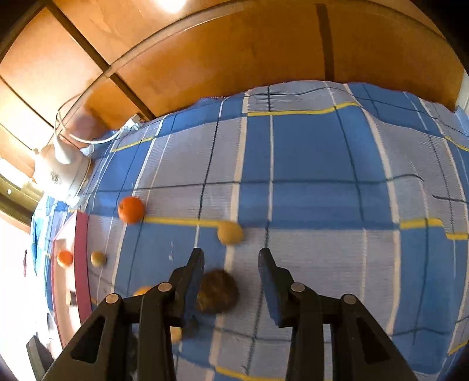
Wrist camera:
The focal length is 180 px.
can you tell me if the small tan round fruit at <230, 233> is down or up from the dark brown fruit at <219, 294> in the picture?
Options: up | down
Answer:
up
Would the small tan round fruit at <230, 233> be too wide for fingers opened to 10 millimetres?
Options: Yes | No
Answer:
Yes
